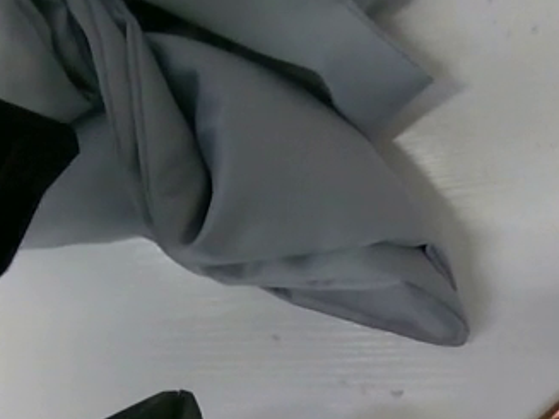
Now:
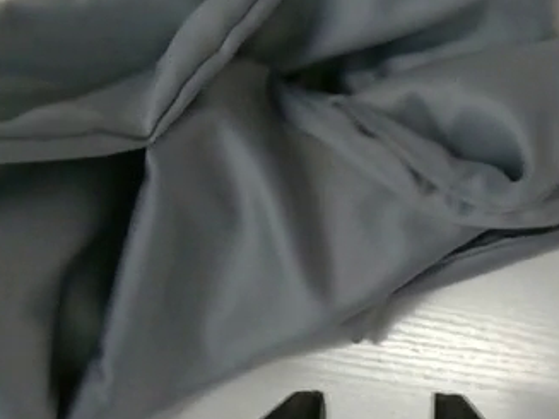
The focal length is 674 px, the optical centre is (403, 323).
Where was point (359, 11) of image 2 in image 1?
out of view
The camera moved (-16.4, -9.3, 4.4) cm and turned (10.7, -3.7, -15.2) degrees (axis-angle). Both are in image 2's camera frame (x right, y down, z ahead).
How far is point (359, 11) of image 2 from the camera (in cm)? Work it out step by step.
Match in image 1: out of view, so can't triangulate
Depth by eye ~ 30.1 cm
